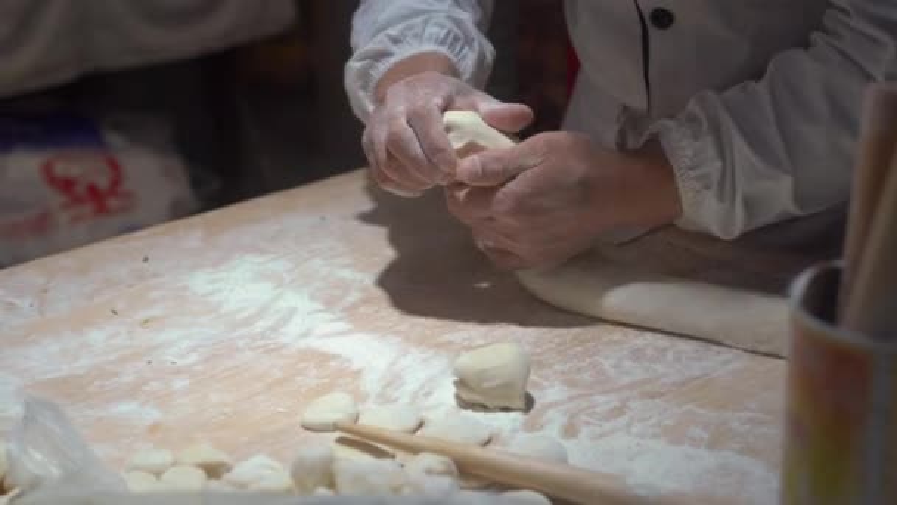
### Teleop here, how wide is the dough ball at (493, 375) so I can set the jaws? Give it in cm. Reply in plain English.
The dough ball at (493, 375) measures 5.1 centimeters across.

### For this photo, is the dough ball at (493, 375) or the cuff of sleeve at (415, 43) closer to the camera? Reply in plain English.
Between the cuff of sleeve at (415, 43) and the dough ball at (493, 375), the nearer to the camera turns out to be the dough ball.

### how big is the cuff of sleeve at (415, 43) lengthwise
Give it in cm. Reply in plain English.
Measured end to end, the cuff of sleeve at (415, 43) is approximately 13.4 centimeters.

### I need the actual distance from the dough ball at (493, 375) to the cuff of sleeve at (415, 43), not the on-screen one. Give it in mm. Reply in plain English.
Taking depth into account, the dough ball at (493, 375) and the cuff of sleeve at (415, 43) are 411 millimeters apart.

